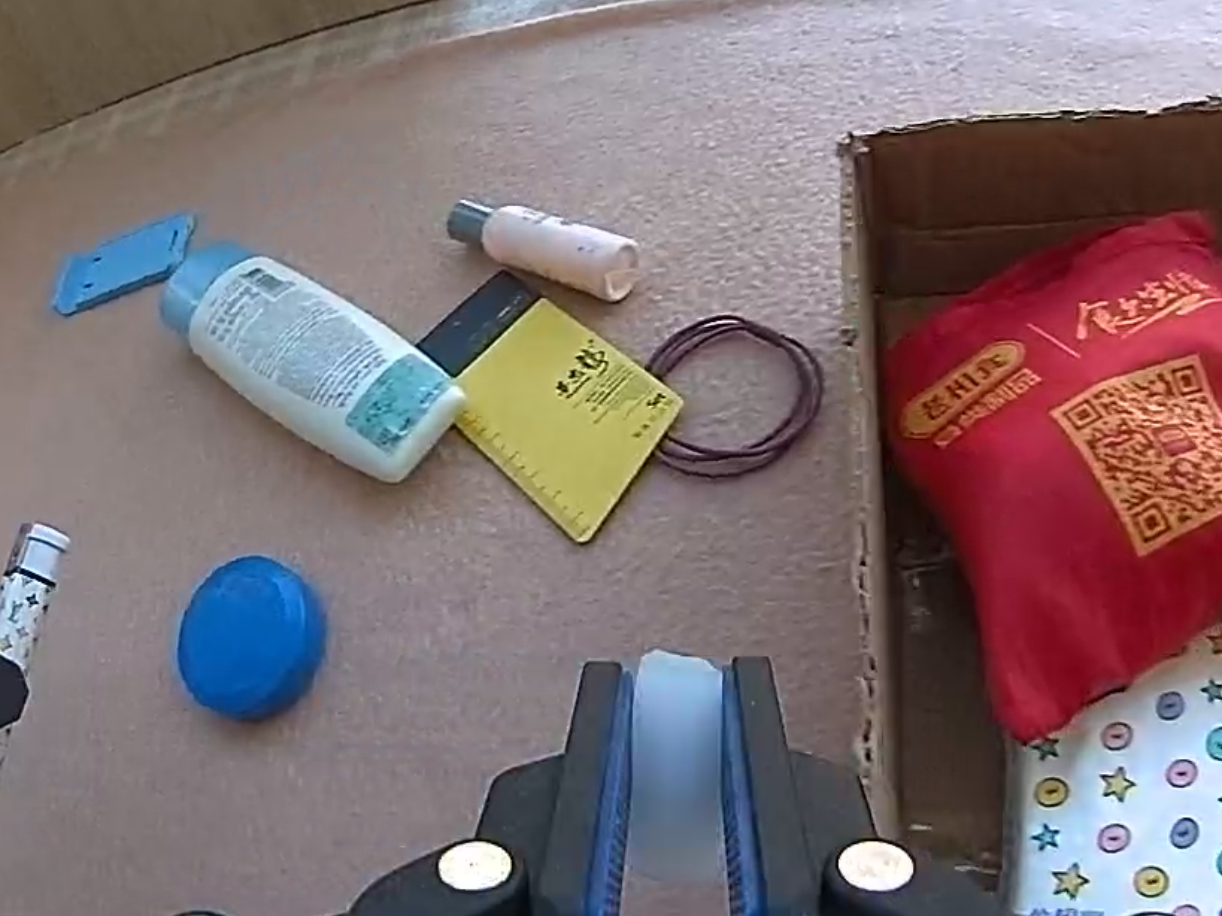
To widen the gap between the small beige bottle at x=543, y=245 and the round blue lid at x=252, y=636 by nudging only the round blue lid at x=252, y=636, which side of the round blue lid at x=252, y=636 do you touch, left or right, in the camera's view? -> right
On a slide of this picture viewed from its printed side, which way from the round blue lid at x=252, y=636 is the yellow card at x=573, y=416, right or left? -> right
Pulling a blind down over this picture from the top, which disappears first: the yellow card at x=573, y=416 or the round blue lid at x=252, y=636? -> the yellow card
If the image is given a quarter turn counterclockwise, would the yellow card at x=573, y=416 end up below or above the lighter at x=15, y=640? -> above
Which half of the photo would a careless crop have to discard to lose the part of the red bag at x=1110, y=446, right or left? -> right
